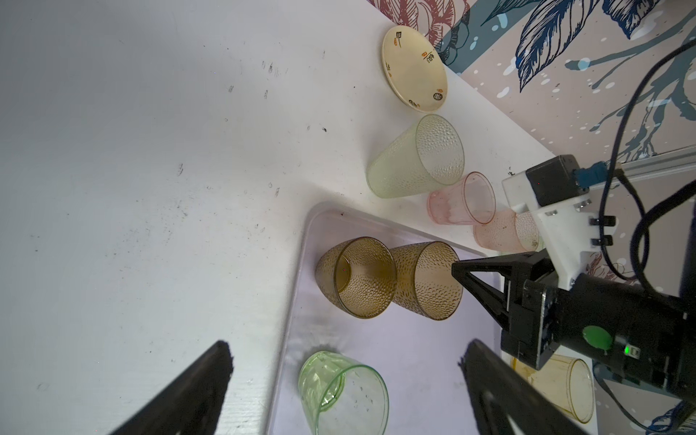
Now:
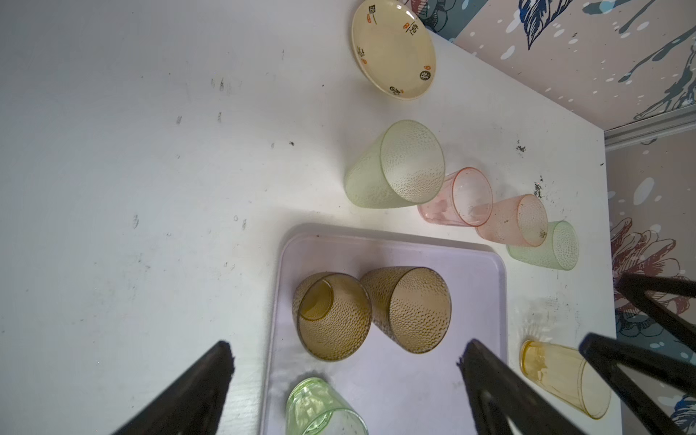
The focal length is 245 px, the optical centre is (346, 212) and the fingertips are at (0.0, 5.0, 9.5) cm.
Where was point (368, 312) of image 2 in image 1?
[392, 280]
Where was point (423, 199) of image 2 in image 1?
[447, 182]
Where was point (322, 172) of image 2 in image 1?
[348, 160]
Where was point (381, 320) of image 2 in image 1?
[403, 290]
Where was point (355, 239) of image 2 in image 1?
[374, 223]
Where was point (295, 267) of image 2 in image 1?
[319, 240]
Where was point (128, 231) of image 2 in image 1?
[172, 178]
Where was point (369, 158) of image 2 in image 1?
[403, 142]
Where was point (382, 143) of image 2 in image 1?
[417, 128]
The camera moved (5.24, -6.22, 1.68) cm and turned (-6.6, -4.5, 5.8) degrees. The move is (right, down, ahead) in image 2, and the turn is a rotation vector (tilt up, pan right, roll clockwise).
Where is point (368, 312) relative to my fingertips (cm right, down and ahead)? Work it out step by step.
Same point in image 1: (392, 280)
Lens distortion: small
With the camera's turn undone = (392, 280) rotated by (6.6, 4.5, -5.8) degrees = (416, 246)
Disparity in y = 246 − 312 = -66 px
Pixels from centre = 246 − 212 = 34 px
Depth = (focal length × move down − pixels from centre × move ahead) ÷ disparity = (245 × (-6.22) − 34 × 1.68) ÷ (-66) = (-1523.9 − 57.12) ÷ (-66) = -1581.02 ÷ (-66) = 24.0 cm
Right of the camera ≈ 2.1 cm
Down from the camera ≈ 9.2 cm
Offset = (right, down, depth) − fingertips = (2.1, 9.2, 24.0) − (0.0, 5.0, 9.5) = (2.1, 4.2, 14.5) cm
Would closing now pinch that exact spot? no
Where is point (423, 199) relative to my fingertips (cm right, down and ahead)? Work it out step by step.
Same point in image 1: (447, 182)
Lens distortion: small
With the camera's turn undone = (447, 182) rotated by (6.6, 4.5, -5.8) degrees = (468, 139)
Disparity in y = 139 − 199 = -60 px
Pixels from centre = 139 − 212 = -73 px
Depth = (focal length × move down − pixels from centre × move ahead) ÷ disparity = (245 × (-6.22) − (-73) × 1.68) ÷ (-60) = (-1523.9 − (-122.64)) ÷ (-60) = -1401.26 ÷ (-60) = 23.4 cm
Right of the camera = (x − centre x) × depth ÷ focal length = (423 − 346) × 23.4 ÷ 245 = 7.4 cm
Down from the camera = (y − centre y) × depth ÷ focal length = (199 − 212) × 23.4 ÷ 245 = -1.2 cm
Offset = (right, down, depth) − fingertips = (7.4, -1.2, 23.4) − (0.0, 5.0, 9.5) = (7.4, -6.2, 13.9) cm
Would closing now pinch that exact spot? no
